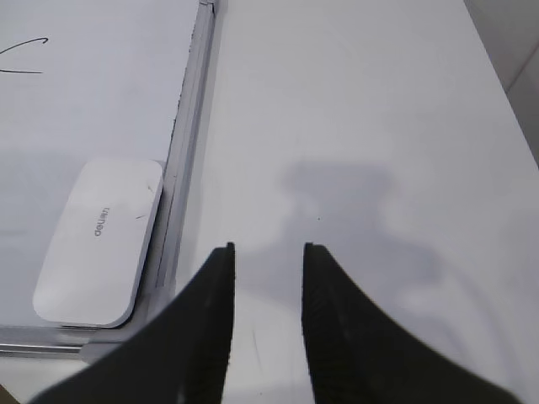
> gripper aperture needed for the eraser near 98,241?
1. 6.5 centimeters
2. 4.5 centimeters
1
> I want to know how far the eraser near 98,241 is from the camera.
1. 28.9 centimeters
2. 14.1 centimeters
1
